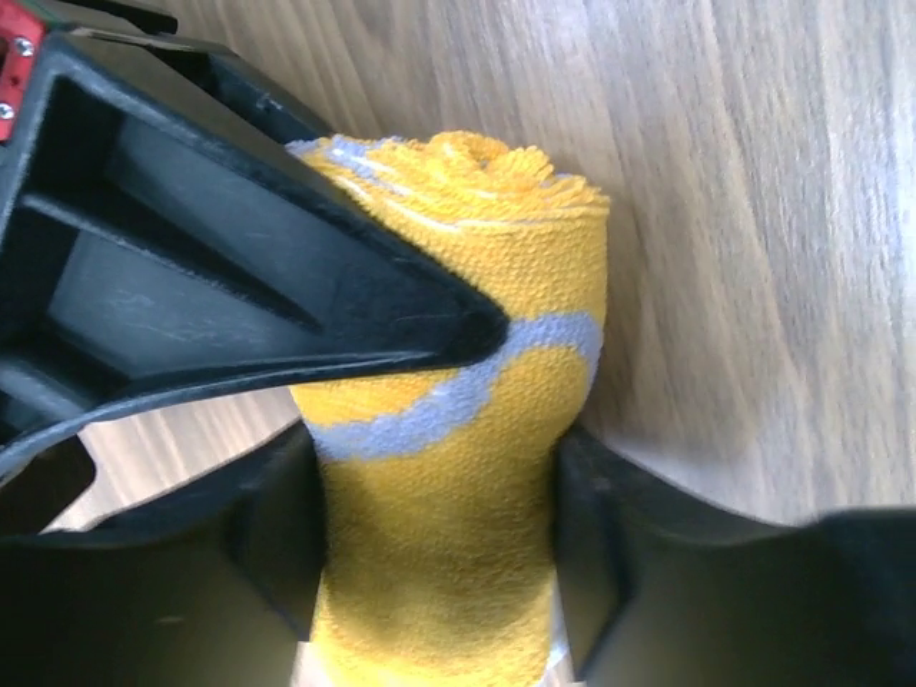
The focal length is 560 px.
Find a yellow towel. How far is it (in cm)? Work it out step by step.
Location: (434, 597)
Edge pixels: (302, 410), (579, 408)
Size in pixels = sqrt((579 - 302)^2 + (410 - 408)^2) = 277 px
Actual size: about 5.7 cm
Depth = focal length * actual size / size in pixels = 560 * 5.7 / 277 = 11.5 cm
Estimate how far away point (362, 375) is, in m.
0.11
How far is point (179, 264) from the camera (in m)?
0.10
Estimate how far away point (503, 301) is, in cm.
10.1
